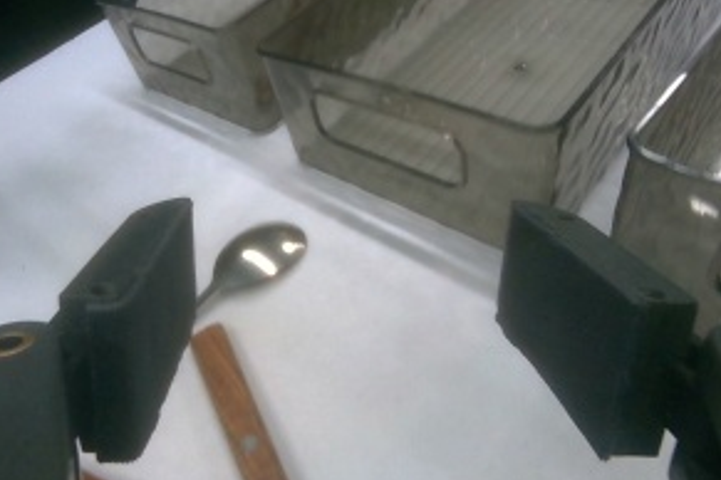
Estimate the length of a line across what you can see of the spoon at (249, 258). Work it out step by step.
Real size: about 5.0 cm
Edges: (213, 274), (304, 235)
Size in the image = sqrt((304 - 213)^2 + (274 - 235)^2) = 99 px
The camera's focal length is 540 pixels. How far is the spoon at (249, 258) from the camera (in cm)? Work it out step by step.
Distance from the camera = focal length * real size / size in the image = 540 * 5.0 / 99 = 27.3 cm
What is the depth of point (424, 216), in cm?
26.5
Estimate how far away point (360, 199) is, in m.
0.29
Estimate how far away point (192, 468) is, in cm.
20.8
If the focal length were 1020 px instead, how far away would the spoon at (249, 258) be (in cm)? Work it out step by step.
Distance from the camera = focal length * real size / size in the image = 1020 * 5.0 / 99 = 51.5 cm
